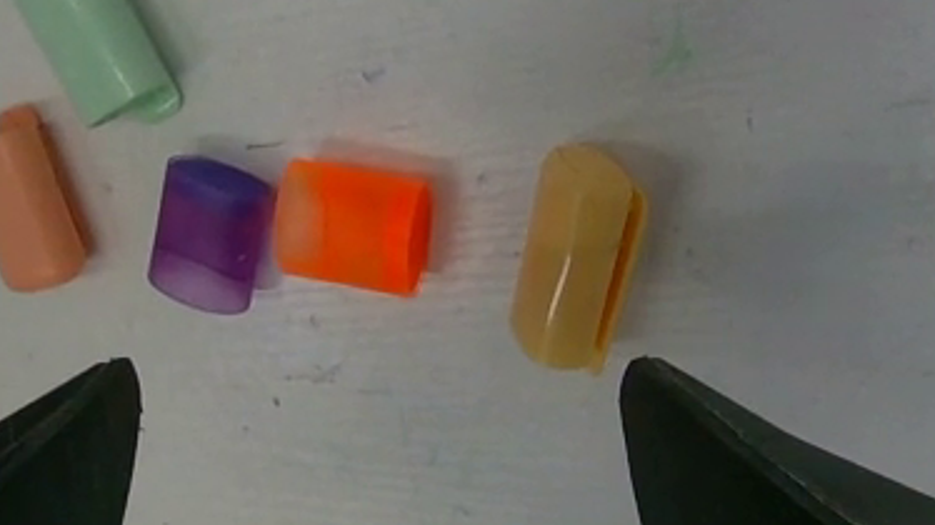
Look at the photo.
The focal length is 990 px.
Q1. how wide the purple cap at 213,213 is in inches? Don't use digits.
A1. One inch

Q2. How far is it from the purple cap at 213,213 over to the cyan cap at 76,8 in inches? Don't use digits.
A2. Two inches

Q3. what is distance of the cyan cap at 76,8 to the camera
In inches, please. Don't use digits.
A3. Eight inches

